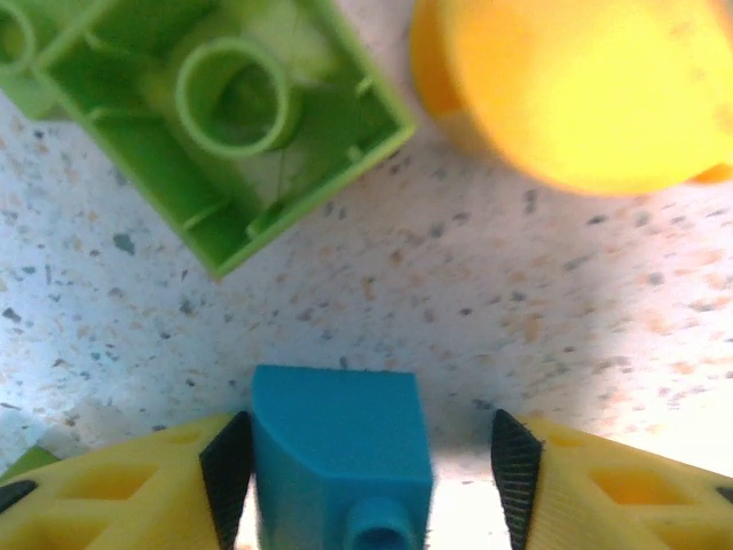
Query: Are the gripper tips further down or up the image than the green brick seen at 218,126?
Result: down
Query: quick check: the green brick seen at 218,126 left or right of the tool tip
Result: left
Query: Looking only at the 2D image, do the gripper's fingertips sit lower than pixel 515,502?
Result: no
